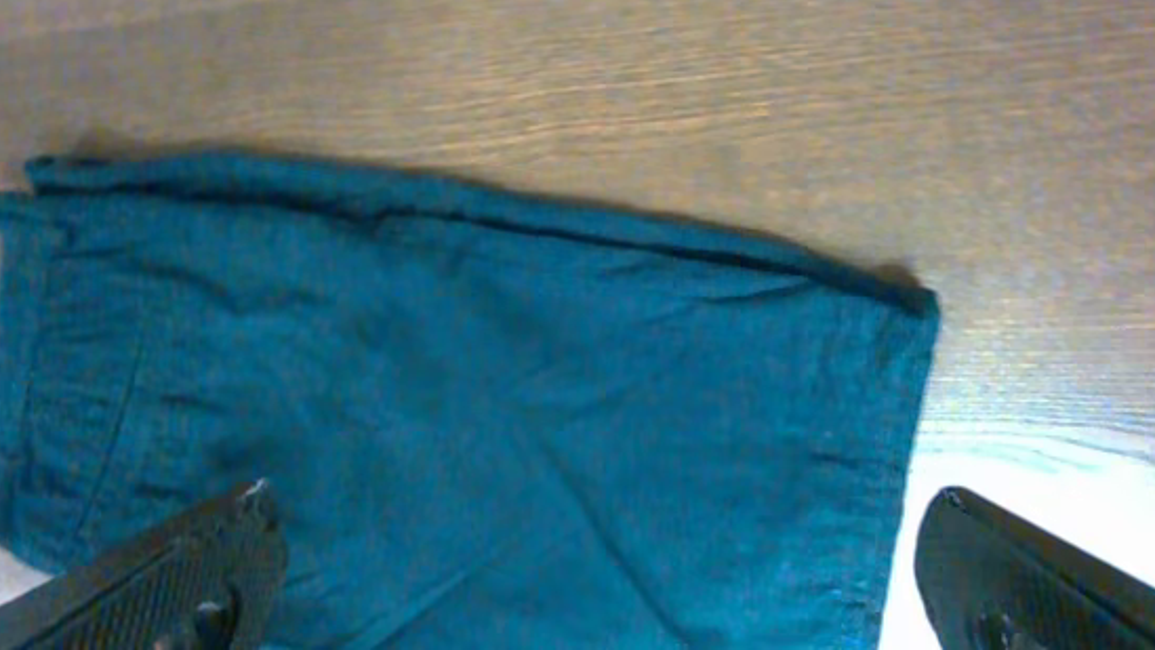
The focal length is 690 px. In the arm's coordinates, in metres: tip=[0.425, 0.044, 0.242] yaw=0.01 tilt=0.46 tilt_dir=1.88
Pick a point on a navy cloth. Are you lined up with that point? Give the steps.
Navy cloth: at (566, 404)
Going straight down, the gripper lands at: (674, 345)
Error right in the image ~ -0.054 m
Error up in the image ~ -0.031 m
Image right, in the arm's axes = (cos(yaw), sin(yaw)) = (cos(0.01), sin(0.01)) = (1.000, 0.010)
Image up, in the arm's axes = (-sin(yaw), cos(yaw)) = (-0.010, 1.000)
Move = error right * image right + error up * image up = -0.054 * (1.000, 0.010) + (-0.031) * (-0.010, 1.000) = (-0.054, -0.032) m
Goal = tip + move = (0.425, 0.044) + (-0.054, -0.032) = (0.371, 0.012) m
Distance to move = sqrt((-0.054)**2 + (-0.032)**2) = 0.063 m
Lined up (within 0.02 m)? 0.063 >= 0.02, so no
